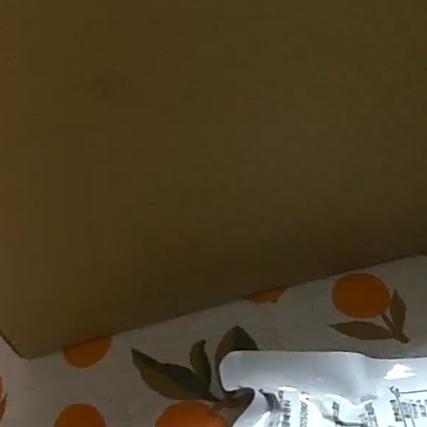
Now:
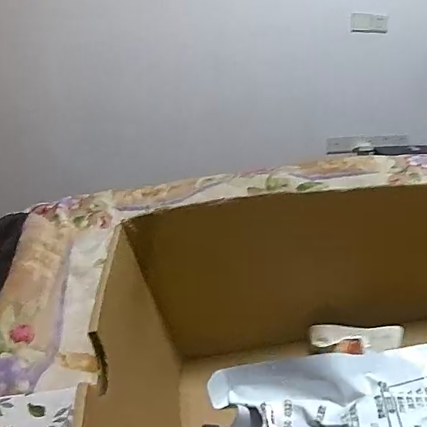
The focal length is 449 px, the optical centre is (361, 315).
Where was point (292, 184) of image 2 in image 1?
hidden
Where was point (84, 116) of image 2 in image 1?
hidden
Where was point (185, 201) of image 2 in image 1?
hidden
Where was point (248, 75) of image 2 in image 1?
out of view
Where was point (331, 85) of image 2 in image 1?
out of view
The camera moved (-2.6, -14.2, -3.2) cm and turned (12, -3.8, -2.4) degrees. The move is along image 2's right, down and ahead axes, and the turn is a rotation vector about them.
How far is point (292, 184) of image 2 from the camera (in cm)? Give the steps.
Same point in image 1: hidden, so can't triangulate
Depth by eye ≈ 121.9 cm
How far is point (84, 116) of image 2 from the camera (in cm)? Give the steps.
Same point in image 1: hidden, so can't triangulate
Depth by eye ≈ 150.7 cm
